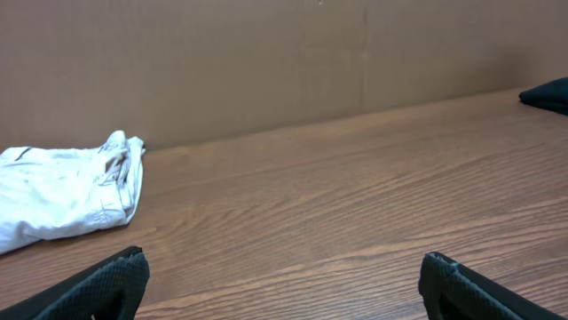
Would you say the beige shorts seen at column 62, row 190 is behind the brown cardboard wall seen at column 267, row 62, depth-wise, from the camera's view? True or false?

False.

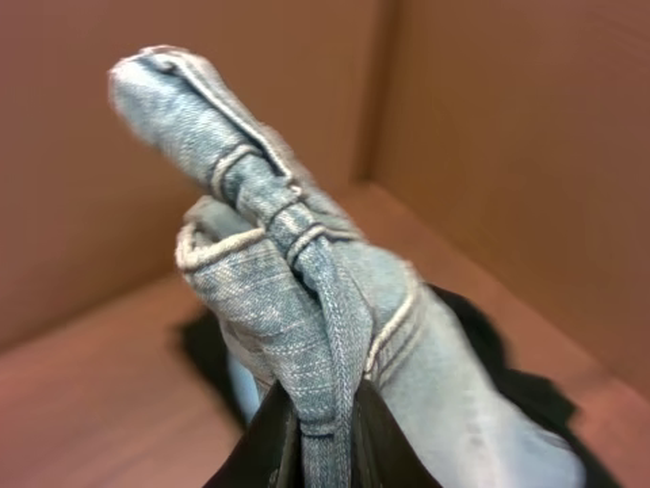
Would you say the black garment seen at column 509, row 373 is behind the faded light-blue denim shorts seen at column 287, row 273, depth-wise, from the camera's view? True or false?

True.

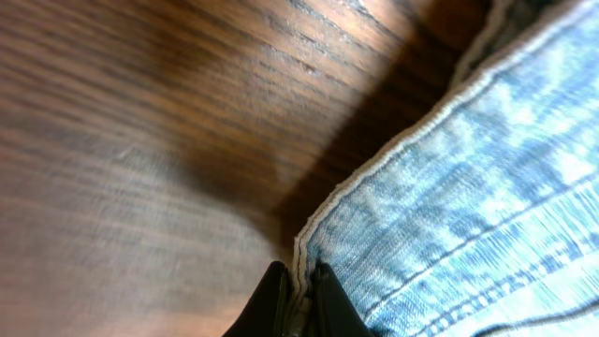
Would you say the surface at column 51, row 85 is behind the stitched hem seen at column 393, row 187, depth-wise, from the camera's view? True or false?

False.

